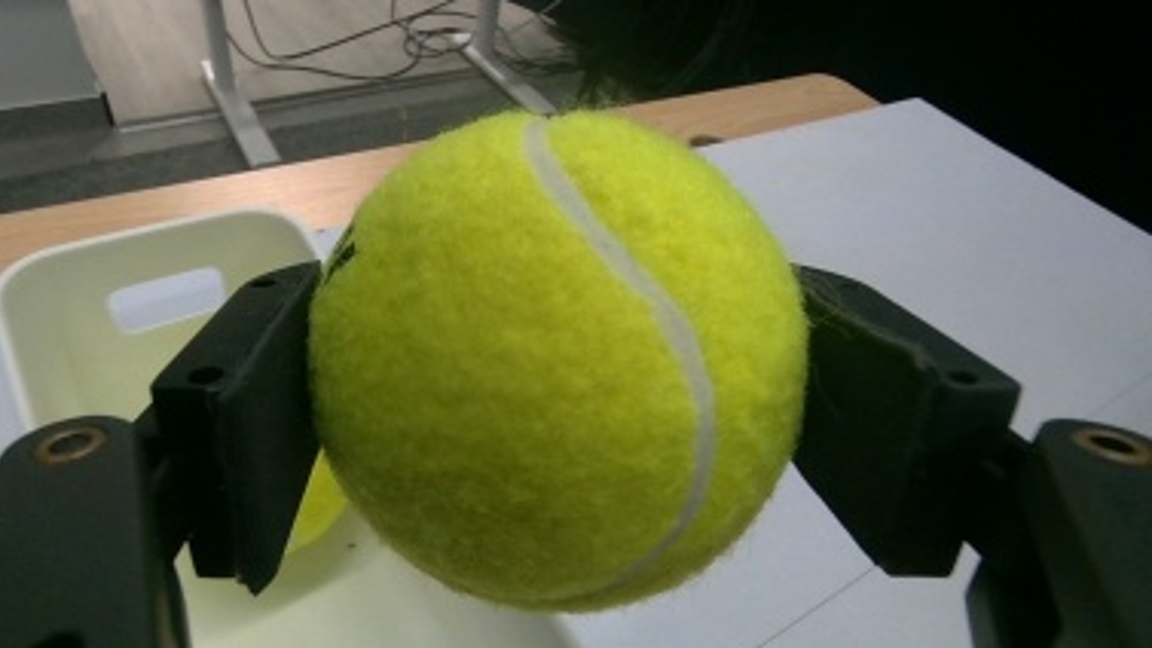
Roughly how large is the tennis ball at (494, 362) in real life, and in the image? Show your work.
Actual span ≈ 6.6 cm
Endpoints: (310, 362), (805, 362)
Span in pixels = 805 − 310 = 495 px
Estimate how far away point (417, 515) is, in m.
0.083
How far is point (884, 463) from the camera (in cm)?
8.3
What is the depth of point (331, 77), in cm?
193.4
